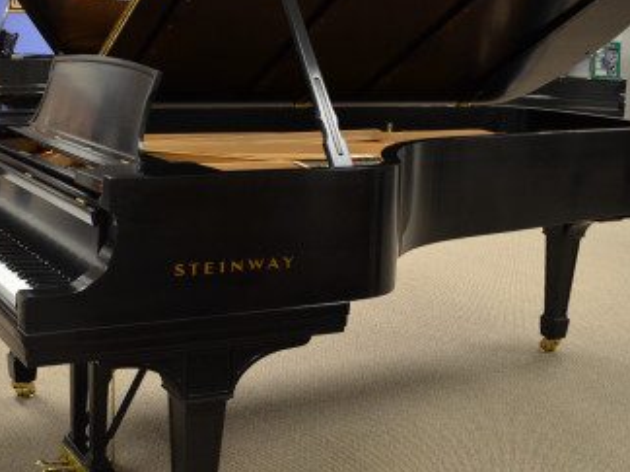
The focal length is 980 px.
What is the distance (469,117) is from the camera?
13.7ft

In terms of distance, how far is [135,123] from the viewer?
2136 mm

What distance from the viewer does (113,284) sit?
188 centimetres

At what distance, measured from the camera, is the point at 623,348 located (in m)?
4.26

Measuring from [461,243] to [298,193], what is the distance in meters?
4.13

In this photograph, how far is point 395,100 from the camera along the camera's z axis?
381 centimetres

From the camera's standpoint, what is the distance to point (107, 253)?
1.88 meters

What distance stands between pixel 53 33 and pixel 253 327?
6.88 feet

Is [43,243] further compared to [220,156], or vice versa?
[220,156]

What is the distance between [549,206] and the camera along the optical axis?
3.34 m

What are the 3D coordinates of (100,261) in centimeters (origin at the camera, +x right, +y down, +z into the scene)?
(-43, 5, 191)

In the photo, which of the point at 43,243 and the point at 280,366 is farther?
the point at 280,366

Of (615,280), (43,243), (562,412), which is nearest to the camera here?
(43,243)

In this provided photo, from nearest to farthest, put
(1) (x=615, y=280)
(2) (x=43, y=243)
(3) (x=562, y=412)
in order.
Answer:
(2) (x=43, y=243) < (3) (x=562, y=412) < (1) (x=615, y=280)

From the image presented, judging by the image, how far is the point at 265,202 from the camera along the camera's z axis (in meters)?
2.03

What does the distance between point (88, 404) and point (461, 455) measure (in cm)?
115

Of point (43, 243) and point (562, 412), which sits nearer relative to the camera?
point (43, 243)

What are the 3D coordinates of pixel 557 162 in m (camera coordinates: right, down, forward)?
(0.78, -0.24, 3.32)

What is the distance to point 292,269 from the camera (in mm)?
2093

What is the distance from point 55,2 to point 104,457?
188 cm

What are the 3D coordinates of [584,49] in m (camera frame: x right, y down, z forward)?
(1.00, -0.70, 3.80)

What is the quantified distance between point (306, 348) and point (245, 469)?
3.75 feet

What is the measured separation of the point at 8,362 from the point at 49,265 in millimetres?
1312
